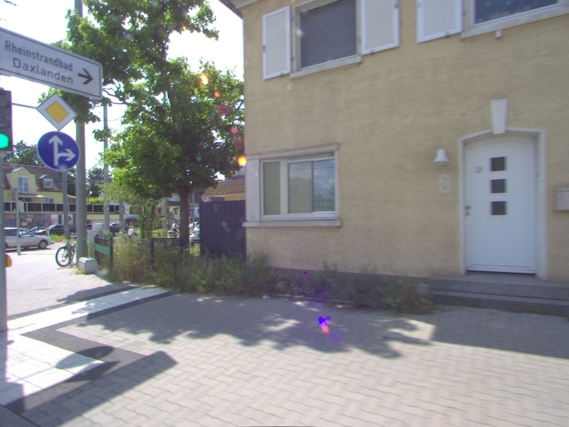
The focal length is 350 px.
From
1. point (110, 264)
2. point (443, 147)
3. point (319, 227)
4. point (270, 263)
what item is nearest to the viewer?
point (443, 147)

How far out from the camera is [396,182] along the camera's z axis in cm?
628

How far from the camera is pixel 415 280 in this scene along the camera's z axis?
19.9 feet

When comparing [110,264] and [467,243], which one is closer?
[467,243]

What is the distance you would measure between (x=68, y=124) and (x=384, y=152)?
17.4ft

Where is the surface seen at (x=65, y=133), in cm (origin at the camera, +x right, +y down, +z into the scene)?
(-343, -121, 543)

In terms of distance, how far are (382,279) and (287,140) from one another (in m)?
3.26

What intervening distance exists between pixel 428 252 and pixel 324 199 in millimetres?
2231

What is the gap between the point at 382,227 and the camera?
638cm

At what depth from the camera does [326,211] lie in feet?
23.6

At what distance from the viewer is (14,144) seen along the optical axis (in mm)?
4830

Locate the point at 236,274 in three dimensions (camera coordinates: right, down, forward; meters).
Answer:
(-0.87, 1.07, 6.28)

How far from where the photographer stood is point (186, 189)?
439 inches

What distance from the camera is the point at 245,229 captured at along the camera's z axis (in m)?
8.16

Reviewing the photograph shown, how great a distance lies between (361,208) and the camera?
6566mm

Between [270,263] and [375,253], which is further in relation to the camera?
[270,263]

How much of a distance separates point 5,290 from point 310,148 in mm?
5450

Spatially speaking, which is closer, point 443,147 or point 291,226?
point 443,147

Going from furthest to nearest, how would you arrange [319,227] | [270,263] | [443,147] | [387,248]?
[270,263], [319,227], [387,248], [443,147]

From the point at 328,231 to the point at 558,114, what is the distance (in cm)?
394

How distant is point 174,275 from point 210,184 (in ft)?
11.6

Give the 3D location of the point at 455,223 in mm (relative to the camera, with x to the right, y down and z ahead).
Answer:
(2829, 168, 5840)

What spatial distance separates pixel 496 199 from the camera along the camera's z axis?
19.1 feet
